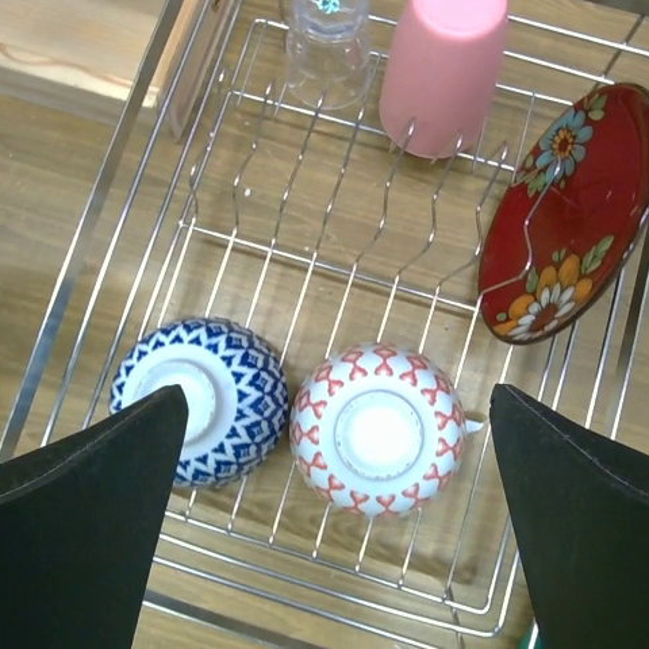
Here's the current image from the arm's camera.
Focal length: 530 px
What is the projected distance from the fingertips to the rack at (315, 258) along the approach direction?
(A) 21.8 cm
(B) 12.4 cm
A
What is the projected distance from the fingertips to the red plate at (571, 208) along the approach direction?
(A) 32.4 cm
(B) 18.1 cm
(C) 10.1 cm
B
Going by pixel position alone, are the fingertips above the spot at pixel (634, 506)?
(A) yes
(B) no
A
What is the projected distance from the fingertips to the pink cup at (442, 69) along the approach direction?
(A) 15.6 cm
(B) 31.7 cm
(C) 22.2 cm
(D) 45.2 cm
C
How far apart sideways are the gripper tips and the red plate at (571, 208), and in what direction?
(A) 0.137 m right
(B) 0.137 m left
A
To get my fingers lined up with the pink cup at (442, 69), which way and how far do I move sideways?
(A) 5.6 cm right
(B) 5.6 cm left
A
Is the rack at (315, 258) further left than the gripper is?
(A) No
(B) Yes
B
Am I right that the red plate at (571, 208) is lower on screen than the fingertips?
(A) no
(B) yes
A
